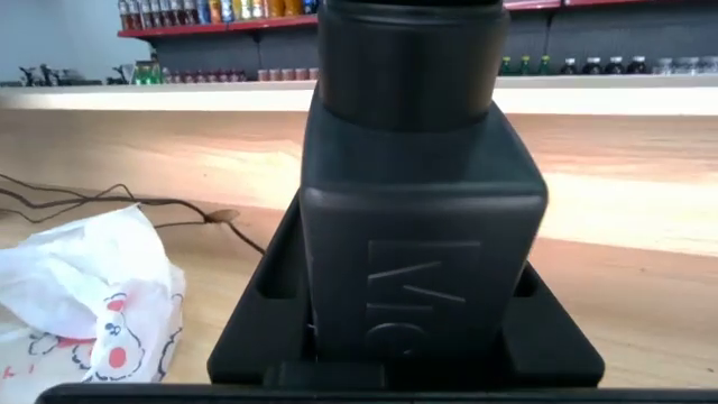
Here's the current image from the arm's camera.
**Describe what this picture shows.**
A black gripper-like device fills the middle of the view over a light wooden surface, with a crumpled white plastic bag and dark cables to the left and rows of bottles and cans in the background.

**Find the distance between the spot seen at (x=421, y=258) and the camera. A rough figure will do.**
6 cm

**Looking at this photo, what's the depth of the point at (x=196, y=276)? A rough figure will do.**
41 cm

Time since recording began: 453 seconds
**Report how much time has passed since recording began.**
453 seconds

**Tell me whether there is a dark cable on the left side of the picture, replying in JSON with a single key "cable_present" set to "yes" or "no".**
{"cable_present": "yes"}

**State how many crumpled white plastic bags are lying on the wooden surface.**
There is one crumpled white plastic bag on the wooden surface.

